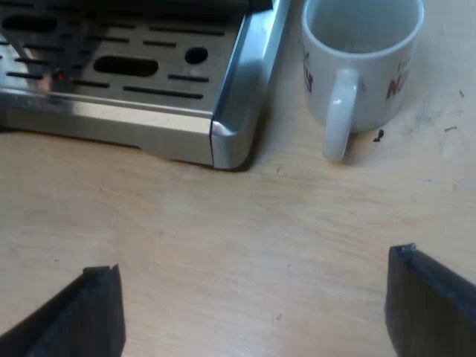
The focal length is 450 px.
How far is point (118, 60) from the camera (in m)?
0.382
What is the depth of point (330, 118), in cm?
30.9
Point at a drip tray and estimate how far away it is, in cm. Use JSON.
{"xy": [111, 119], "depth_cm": 35.8}
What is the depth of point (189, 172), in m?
0.388
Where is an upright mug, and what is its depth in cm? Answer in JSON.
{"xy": [364, 74], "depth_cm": 31.2}
